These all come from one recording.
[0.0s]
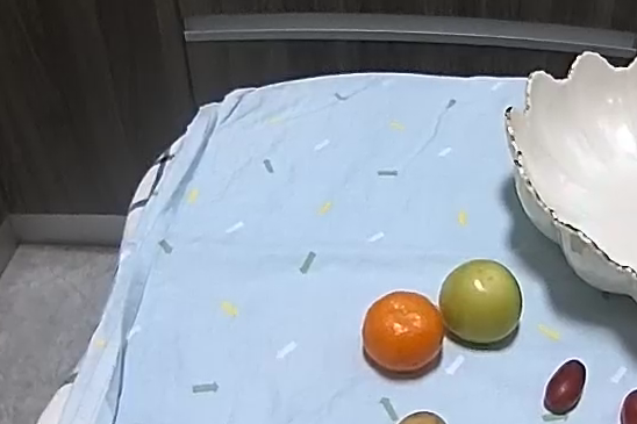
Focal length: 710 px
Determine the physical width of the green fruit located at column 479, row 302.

46 mm

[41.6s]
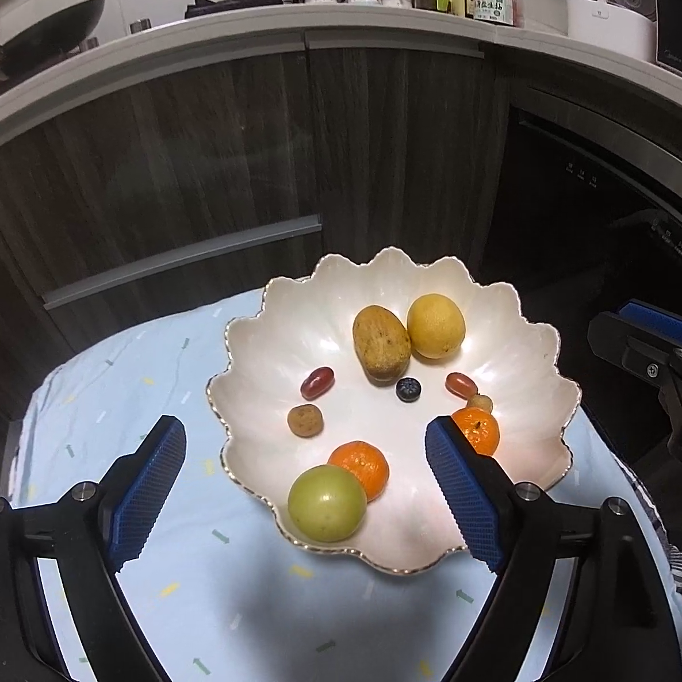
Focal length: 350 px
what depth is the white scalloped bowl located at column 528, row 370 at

260 mm

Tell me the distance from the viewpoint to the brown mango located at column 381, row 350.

294 mm

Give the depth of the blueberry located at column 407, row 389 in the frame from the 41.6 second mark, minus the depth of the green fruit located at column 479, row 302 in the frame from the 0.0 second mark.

-105 mm

